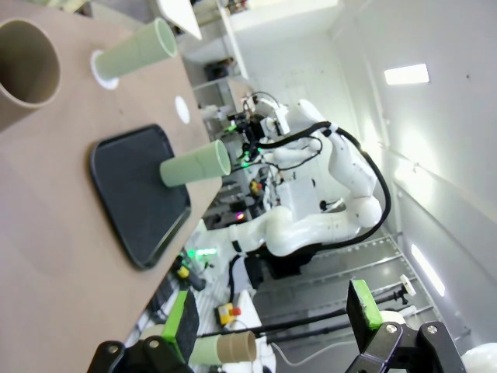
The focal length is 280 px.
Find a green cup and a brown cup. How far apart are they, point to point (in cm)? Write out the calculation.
Green cup: pixel (196, 163), depth: about 65.0 cm
Brown cup: pixel (27, 61), depth: about 19.0 cm
Offset across the image: about 10.8 cm
Depth offset = 65.0 - 19.0 = 46.0 cm
Distance = sqrt(offset across the image^2 + depth offset^2) = sqrt(10.8^2 + 46.0^2) = 47.3 cm
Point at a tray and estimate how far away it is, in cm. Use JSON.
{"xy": [140, 198], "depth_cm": 56.9}
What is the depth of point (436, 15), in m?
1.865
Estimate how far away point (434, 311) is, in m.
2.943
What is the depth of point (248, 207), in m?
2.547
